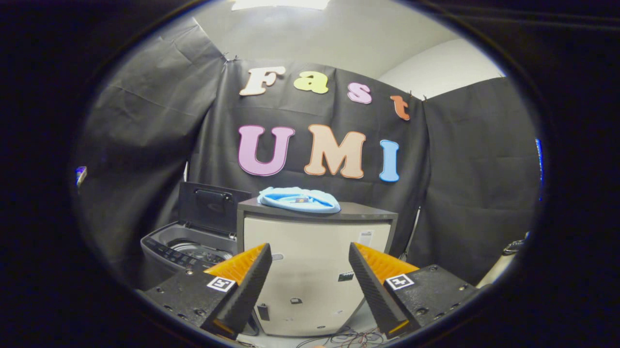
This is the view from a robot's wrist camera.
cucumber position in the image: Not visible
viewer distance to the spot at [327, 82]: 82.8 cm
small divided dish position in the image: Not found
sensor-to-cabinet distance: 29.9 cm
